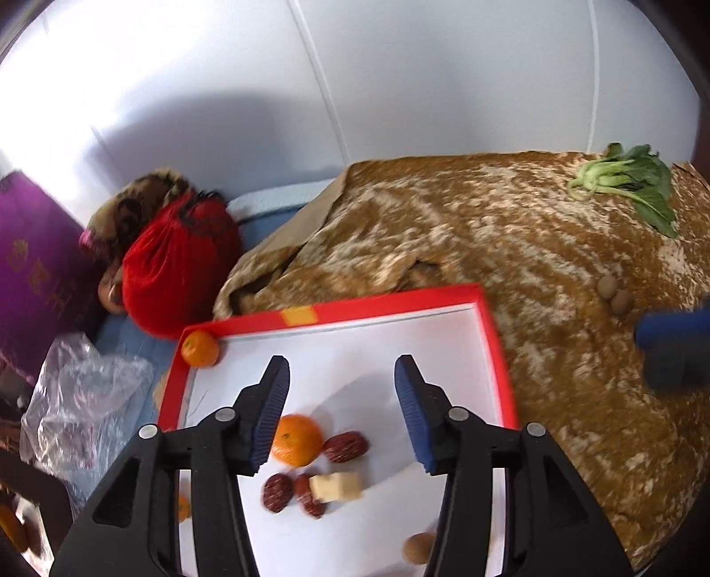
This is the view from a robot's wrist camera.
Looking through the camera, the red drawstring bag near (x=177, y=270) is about 9.2 inches away.
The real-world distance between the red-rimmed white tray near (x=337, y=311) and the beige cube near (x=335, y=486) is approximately 4.9 inches.
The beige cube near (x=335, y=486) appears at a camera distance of 4.9 inches.
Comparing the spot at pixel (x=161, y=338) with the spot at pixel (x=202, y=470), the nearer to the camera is the spot at pixel (x=202, y=470).
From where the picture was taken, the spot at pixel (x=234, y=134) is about 12.4 inches away.
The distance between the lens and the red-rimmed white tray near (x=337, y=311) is 8.1 inches.
